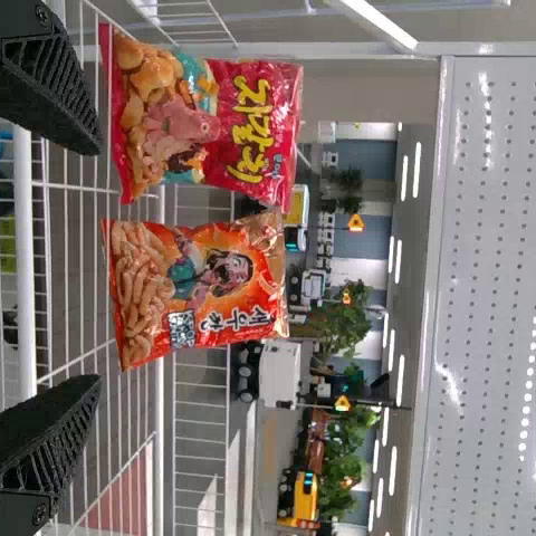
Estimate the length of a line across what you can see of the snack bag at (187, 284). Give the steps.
Real size: about 20.3 cm
Opposite edges: (111, 295), (284, 271)
Apparent size = sqrt((284 - 111)^2 + (295 - 271)^2) = 175 px
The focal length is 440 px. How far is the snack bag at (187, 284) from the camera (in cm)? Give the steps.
Distance from the camera = focal length * real size / apparent size = 440 * 20.3 / 175 = 51.0 cm
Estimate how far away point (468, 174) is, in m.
0.513
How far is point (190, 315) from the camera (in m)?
0.495
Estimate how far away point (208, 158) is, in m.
0.481
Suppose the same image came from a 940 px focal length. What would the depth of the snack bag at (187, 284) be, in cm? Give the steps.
Distance from the camera = focal length * real size / apparent size = 940 * 20.3 / 175 = 109.0 cm
